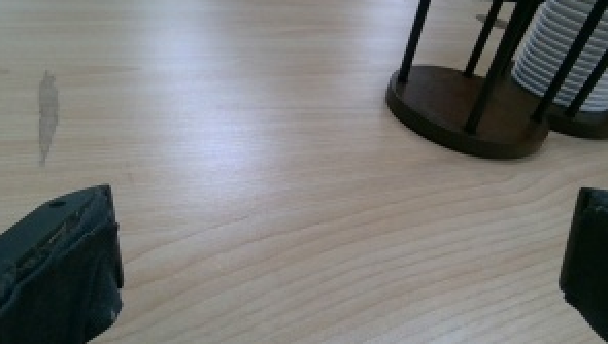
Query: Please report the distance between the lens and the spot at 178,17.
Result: approximately 370 mm
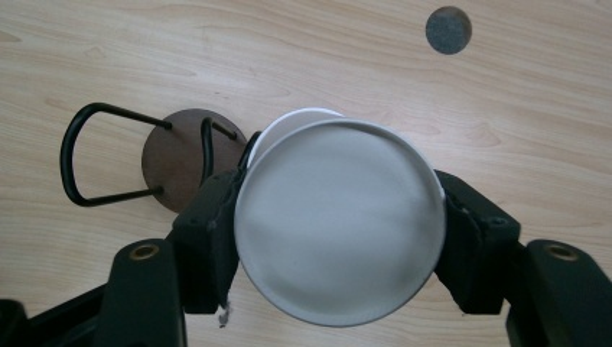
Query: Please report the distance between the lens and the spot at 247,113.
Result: approximately 323 mm
